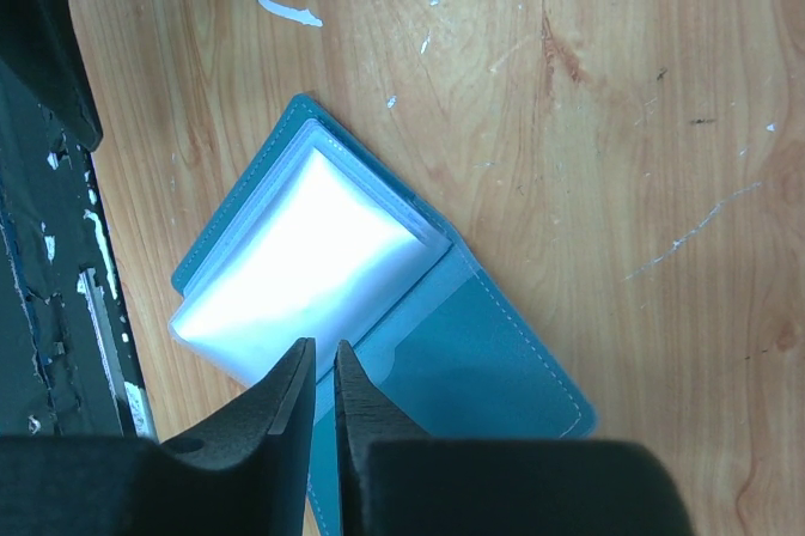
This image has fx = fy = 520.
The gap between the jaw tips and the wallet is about 4.6 centimetres.
